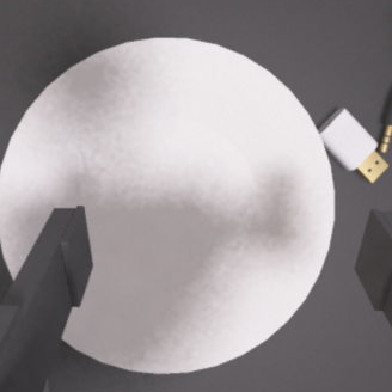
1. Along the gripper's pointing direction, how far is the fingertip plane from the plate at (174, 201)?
0.060 metres.
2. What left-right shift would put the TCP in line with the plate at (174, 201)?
Left by 0.019 metres.
